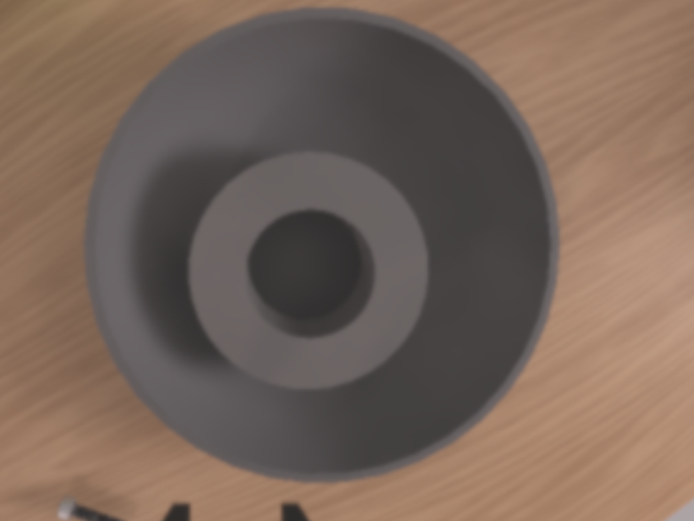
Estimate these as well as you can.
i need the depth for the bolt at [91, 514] 14.6 centimeters
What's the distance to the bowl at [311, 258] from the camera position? 14.7 centimeters
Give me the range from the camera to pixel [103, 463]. 15.1 centimeters
